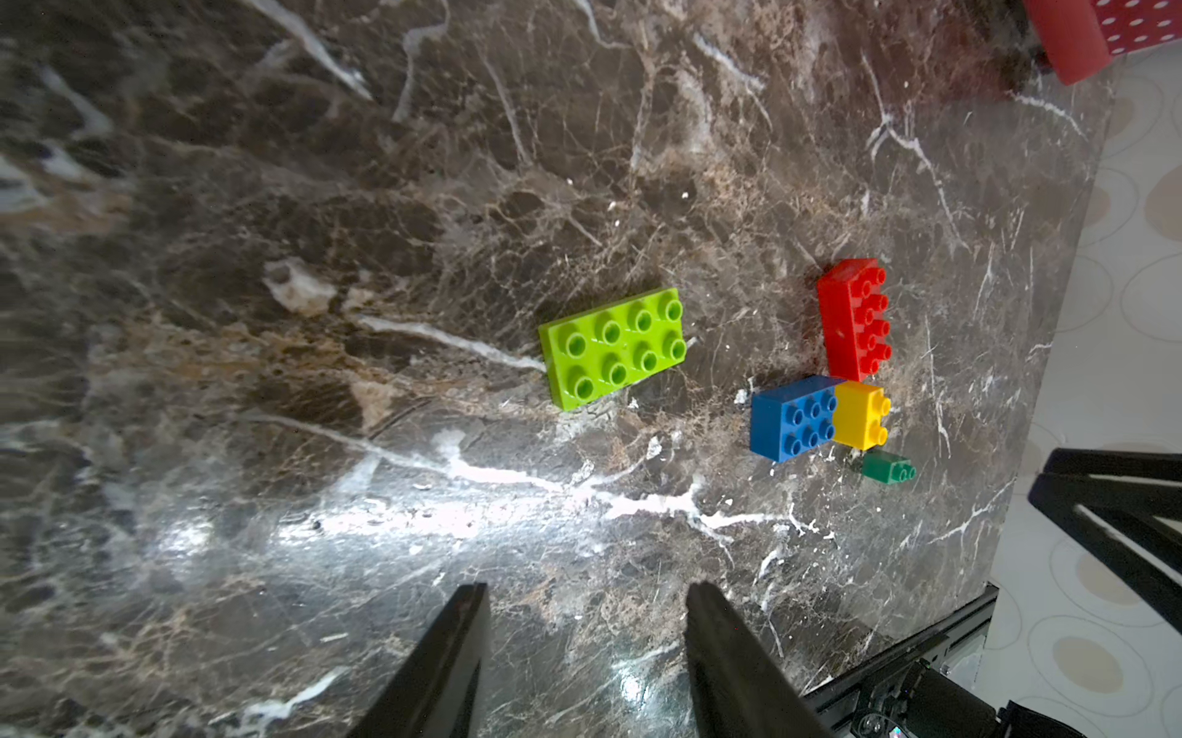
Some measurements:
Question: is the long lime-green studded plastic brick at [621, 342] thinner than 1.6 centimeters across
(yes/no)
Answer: No.

